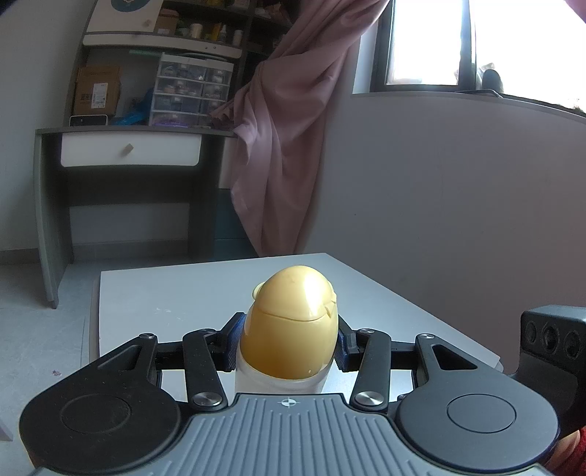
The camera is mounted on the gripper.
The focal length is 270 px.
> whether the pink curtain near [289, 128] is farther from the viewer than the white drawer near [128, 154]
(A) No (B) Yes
(B)
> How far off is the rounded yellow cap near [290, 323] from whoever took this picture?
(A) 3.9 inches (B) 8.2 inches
(A)
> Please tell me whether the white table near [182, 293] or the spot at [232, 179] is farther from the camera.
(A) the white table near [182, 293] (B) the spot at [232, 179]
(B)
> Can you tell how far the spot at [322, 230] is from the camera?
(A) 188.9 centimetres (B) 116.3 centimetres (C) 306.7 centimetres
(B)
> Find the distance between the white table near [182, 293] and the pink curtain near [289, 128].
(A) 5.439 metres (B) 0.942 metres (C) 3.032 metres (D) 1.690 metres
(B)
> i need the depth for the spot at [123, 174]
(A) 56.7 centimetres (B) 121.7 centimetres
(B)
